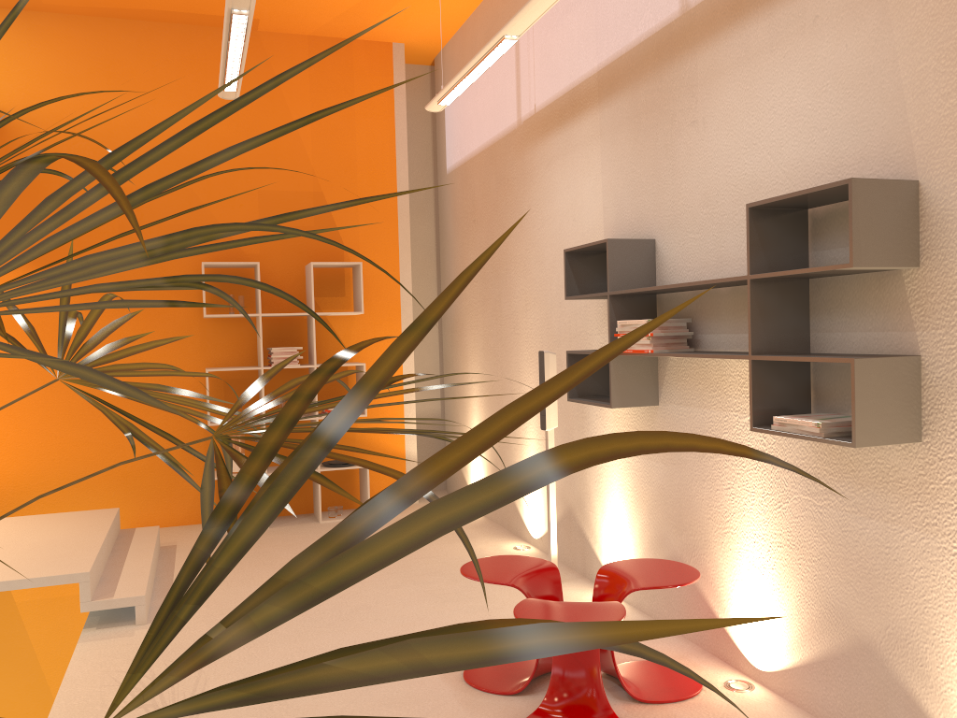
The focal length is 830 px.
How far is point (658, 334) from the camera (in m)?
3.660
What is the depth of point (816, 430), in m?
2.704
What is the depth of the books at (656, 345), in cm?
368.1
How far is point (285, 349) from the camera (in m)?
6.386
